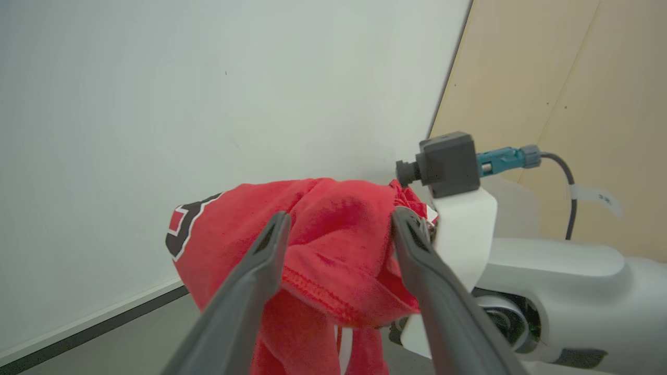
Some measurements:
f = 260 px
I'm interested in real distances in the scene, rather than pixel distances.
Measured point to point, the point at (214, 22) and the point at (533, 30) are 58.8 inches apart.
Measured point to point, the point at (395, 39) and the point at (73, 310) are 51.2 inches apart.
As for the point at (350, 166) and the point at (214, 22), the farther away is the point at (350, 166).
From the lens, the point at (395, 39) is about 39.5 inches away.
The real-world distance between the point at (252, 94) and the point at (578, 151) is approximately 62.6 inches.
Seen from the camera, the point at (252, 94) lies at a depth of 25.5 inches.
